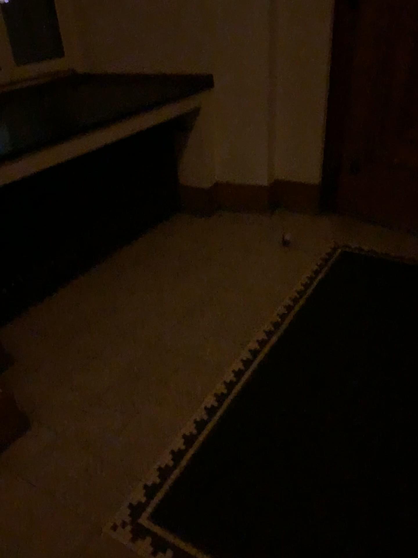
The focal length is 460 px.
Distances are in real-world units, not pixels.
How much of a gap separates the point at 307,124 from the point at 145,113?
1.15 m

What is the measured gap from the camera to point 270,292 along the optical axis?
8.24 feet

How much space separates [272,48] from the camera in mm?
2947

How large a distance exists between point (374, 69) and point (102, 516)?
273 cm

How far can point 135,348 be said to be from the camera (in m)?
2.18

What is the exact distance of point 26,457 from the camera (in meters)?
1.68

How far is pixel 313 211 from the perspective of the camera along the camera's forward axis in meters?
3.34

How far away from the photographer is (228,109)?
3.16 m

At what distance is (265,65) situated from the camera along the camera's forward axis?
9.73ft

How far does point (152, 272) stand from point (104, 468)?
131cm

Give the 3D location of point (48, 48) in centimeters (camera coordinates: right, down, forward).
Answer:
(-118, -166, 340)

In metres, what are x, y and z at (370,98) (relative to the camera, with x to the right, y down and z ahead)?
(1.00, -1.08, 2.85)

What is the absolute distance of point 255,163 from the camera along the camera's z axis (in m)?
3.30

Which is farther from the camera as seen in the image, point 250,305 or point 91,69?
point 91,69

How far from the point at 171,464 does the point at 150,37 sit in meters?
2.73

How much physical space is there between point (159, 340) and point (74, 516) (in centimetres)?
89

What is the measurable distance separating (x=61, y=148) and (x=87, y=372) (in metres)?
1.06

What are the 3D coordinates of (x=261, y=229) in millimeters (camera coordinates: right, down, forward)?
(365, -302, 3154)

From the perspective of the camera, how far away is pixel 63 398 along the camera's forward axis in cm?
193
